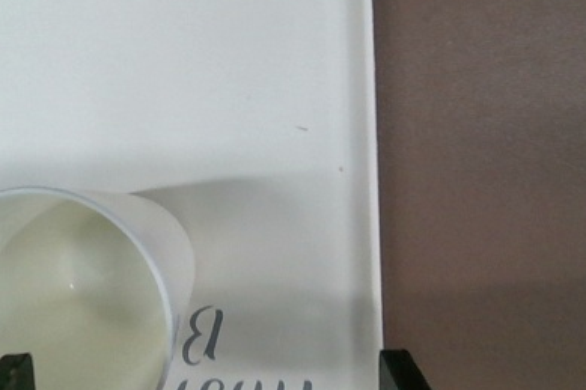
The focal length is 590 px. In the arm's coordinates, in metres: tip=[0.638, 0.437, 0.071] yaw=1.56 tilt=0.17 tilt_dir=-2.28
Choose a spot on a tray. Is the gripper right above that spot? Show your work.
Tray: at (211, 56)
Where the gripper would land: (238, 298)
Gap right in the image ≈ -0.009 m
Gap up in the image ≈ 0.095 m
Image right, in the arm's axes = (cos(yaw), sin(yaw)) = (cos(1.56), sin(1.56)) = (0.011, 1.000)
Image up, in the arm's axes = (-sin(yaw), cos(yaw)) = (-1.000, 0.011)
Move = gap right · image right + gap up · image up = -0.009 · (0.011, 1.000) + 0.095 · (-1.000, 0.011) = (-0.095, -0.008) m
Target = tip + move = (0.638, 0.437) + (-0.095, -0.008) = (0.543, 0.429) m
Length of the move = √((-0.095)² + (-0.008)²) = 0.095 m
Lined up (within 0.02 m)? 0.095 ≥ 0.02, so no
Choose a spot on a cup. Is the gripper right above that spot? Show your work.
Cup: at (47, 321)
Where the gripper would land: (238, 298)
Gap right in the image ≈ -0.068 m
Gap up in the image ≈ -0.005 m
Image right, in the arm's axes = (cos(yaw), sin(yaw)) = (cos(1.56), sin(1.56)) = (0.011, 1.000)
Image up, in the arm's axes = (-sin(yaw), cos(yaw)) = (-1.000, 0.011)
Move = gap right · image right + gap up · image up = -0.068 · (0.011, 1.000) + (-0.005) · (-1.000, 0.011) = (0.004, -0.068) m
Target = tip + move = (0.638, 0.437) + (0.004, -0.068) = (0.642, 0.369) m
Length of the move = √(0.004² + (-0.068)²) = 0.068 m
Lined up (within 0.02 m)? 0.068 ≥ 0.02, so no
